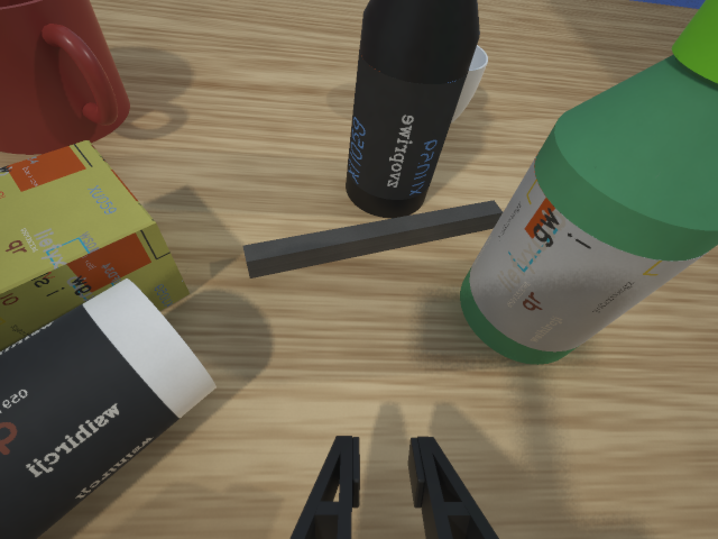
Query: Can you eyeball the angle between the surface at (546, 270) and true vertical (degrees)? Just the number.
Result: 0
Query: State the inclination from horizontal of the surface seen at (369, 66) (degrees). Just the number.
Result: 89
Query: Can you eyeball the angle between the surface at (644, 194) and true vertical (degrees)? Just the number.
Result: 34
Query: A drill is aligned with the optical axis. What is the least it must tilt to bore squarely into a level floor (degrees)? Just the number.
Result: 37
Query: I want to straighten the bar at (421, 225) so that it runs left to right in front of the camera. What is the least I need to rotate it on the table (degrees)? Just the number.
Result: 19
